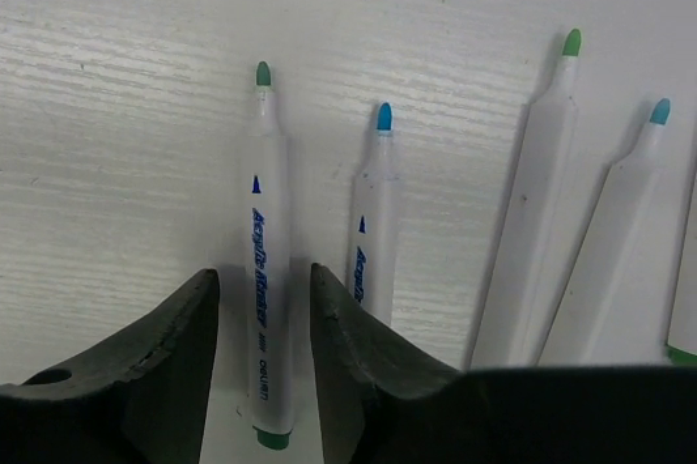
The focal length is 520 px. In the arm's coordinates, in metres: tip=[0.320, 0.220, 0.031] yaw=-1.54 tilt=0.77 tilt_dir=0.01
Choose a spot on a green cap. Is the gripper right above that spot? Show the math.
Green cap: at (271, 439)
Spot straight below the gripper: (262, 280)
Gap right in the image ≈ 0.001 m
Gap up in the image ≈ -0.051 m
Image right, in the arm's axes = (cos(yaw), sin(yaw)) = (cos(-1.54), sin(-1.54)) = (0.031, -1.000)
Image up, in the arm's axes = (-sin(yaw), cos(yaw)) = (1.000, 0.031)
Move = gap right × image right + gap up × image up = 0.001 × (0.031, -1.000) + (-0.051) × (1.000, 0.031) = (-0.051, -0.003) m
New position = tip + move = (0.320, 0.220) + (-0.051, -0.003) = (0.269, 0.217) m
Length of the move = √((-0.051)² + (-0.003)²) = 0.051 m
Lined up (within 0.02 m)? 0.051 ≥ 0.02, so no
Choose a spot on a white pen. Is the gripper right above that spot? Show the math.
White pen: at (266, 144)
Spot straight below the gripper: (262, 280)
Gap right in the image ≈ 0.002 m
Gap up in the image ≈ 0.039 m
Image right, in the arm's axes = (cos(yaw), sin(yaw)) = (cos(-1.54), sin(-1.54)) = (0.031, -1.000)
Image up, in the arm's axes = (-sin(yaw), cos(yaw)) = (1.000, 0.031)
Move = gap right × image right + gap up × image up = 0.002 × (0.031, -1.000) + 0.039 × (1.000, 0.031) = (0.039, -0.001) m
New position = tip + move = (0.320, 0.220) + (0.039, -0.001) = (0.359, 0.219) m
Length of the move = √(0.039² + (-0.001)²) = 0.039 m
Lined up (within 0.02 m)? 0.039 ≥ 0.02, so no
